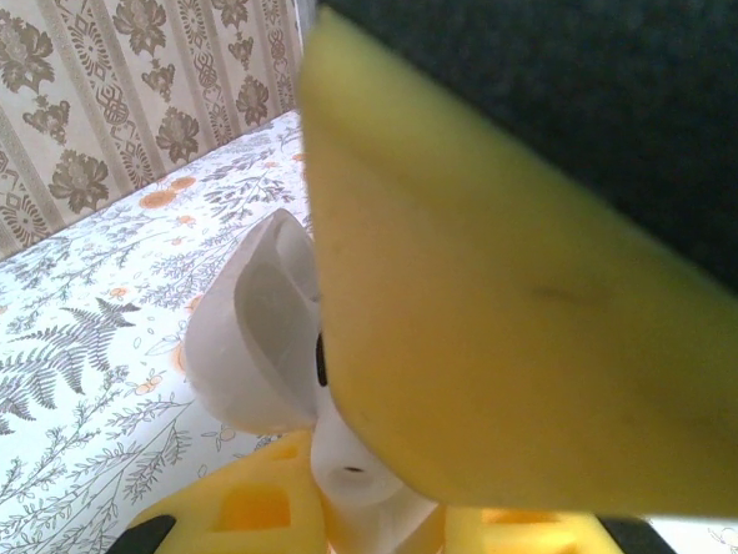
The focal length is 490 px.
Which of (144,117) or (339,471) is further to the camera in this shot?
(144,117)

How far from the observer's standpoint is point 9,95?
1.545 ft

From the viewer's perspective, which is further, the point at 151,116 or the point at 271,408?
the point at 151,116

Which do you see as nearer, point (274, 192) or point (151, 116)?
point (274, 192)

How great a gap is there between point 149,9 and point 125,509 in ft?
1.777

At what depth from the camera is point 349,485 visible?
6.1 centimetres

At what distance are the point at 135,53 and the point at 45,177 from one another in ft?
0.577

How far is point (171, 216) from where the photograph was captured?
516 millimetres

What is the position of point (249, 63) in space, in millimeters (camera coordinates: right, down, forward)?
(-173, -309, 702)

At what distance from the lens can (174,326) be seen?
14.90 inches

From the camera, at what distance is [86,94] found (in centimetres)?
52.9

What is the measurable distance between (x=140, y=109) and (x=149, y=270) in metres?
0.255

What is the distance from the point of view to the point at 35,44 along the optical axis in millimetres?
477

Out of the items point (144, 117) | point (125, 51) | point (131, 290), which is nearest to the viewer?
point (131, 290)

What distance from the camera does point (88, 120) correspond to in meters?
0.537

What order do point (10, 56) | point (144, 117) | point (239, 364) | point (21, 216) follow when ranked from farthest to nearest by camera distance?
point (144, 117) > point (21, 216) > point (10, 56) > point (239, 364)

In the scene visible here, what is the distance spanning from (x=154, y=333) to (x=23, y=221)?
0.262 metres

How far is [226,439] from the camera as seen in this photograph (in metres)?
0.294

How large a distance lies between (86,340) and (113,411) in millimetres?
84

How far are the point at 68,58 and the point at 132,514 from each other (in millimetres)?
468

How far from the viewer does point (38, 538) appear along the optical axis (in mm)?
255

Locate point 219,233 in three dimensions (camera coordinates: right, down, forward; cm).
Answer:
(-14.8, -4.2, 48.2)

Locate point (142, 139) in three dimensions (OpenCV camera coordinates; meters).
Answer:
(-0.278, -0.170, 0.599)
